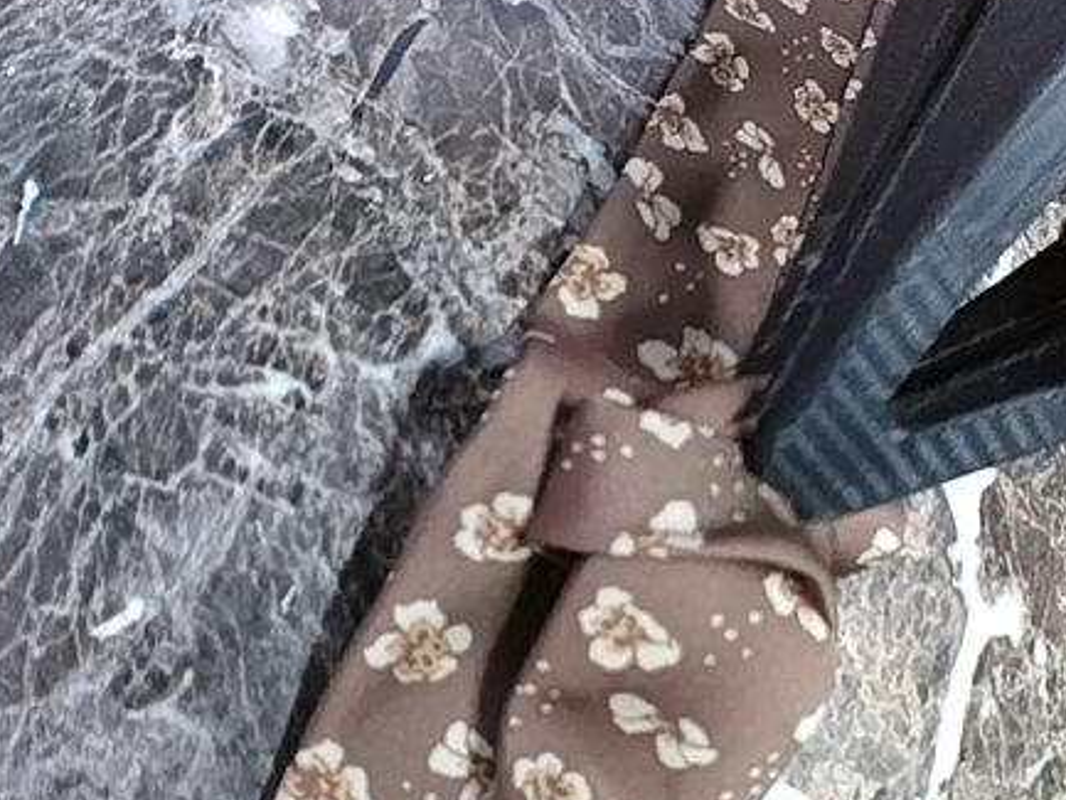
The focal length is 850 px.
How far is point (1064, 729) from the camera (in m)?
0.145
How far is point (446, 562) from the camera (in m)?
0.090
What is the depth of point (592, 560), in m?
0.091
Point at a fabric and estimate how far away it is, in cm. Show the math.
Pixel: (584, 675)
Edge pixels: (452, 470), (830, 676)
Apparent span = sqrt((830 - 452)**2 + (676 - 470)**2) = 430 px
Actual span ~ 5.0 cm
Distance from the camera = focal length * actual span / apparent span = 850 * 5.0 / 430 = 9.9 cm
